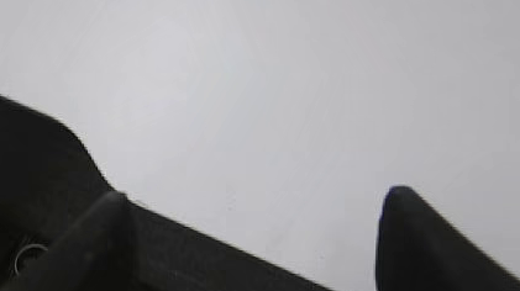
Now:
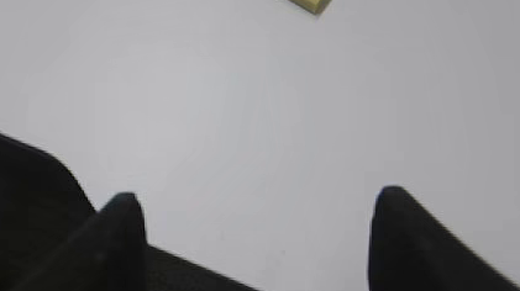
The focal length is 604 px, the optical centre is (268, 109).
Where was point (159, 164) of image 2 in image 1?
[165, 131]
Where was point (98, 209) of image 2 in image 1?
[103, 175]
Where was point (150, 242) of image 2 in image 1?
[155, 209]
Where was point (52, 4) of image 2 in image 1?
out of view
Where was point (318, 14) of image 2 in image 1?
out of view
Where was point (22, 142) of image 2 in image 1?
[27, 105]
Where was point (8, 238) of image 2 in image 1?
[15, 180]
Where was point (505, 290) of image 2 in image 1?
on the gripper
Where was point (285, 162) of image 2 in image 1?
[292, 132]
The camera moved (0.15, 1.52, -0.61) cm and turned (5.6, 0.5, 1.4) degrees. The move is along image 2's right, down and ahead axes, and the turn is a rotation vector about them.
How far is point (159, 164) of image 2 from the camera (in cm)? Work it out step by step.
Match in image 1: (165, 131)
Lens distortion: small
Corrected for the turn = (165, 131) rotated by (-5.6, -0.5, -1.4) degrees = (160, 193)
Parallax in y = 193 - 164 = 29 px
Pixels from centre = 193 - 109 = 84 px
Depth = (focal length × move down - pixels from centre × move ahead) / parallax = (604 × 1.52 - 84 × (-0.61)) / 29 = (918.08 - (-51.24)) / 29 = 969.32 / 29 = 33.4 cm
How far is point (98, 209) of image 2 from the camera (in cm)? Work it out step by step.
Match in image 1: (103, 175)
Lens distortion: small
Corrected for the turn = (103, 175) rotated by (-5.6, -0.5, -1.4) degrees = (97, 240)
Parallax in y = 240 - 209 = 31 px
Pixels from centre = 240 - 109 = 131 px
Depth = (focal length × move down - pixels from centre × move ahead) / parallax = (604 × 1.52 - 131 × (-0.61)) / 31 = (918.08 - (-79.91)) / 31 = 997.99 / 31 = 32.2 cm
